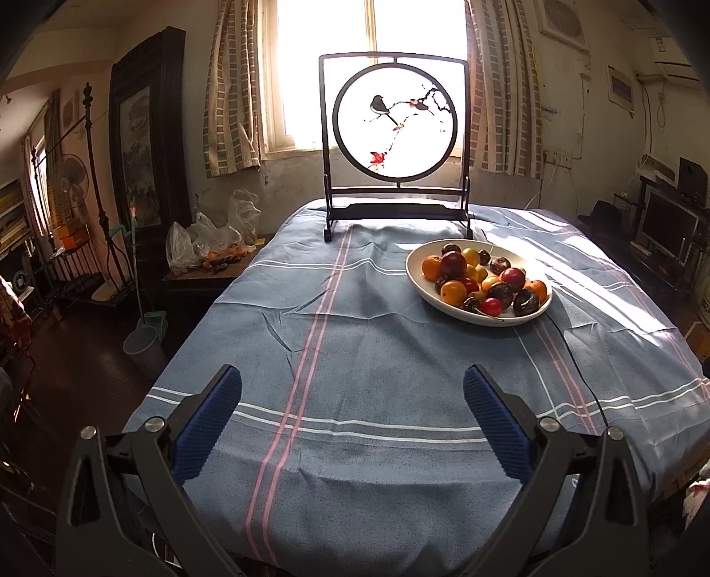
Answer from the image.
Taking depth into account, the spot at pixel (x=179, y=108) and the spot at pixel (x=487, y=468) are 1878 mm apart.
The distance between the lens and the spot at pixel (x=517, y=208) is 1204 mm.
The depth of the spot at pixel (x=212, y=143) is 995 mm.
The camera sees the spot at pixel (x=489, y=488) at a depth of 154 mm.
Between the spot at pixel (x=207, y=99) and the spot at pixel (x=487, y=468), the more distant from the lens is the spot at pixel (x=207, y=99).
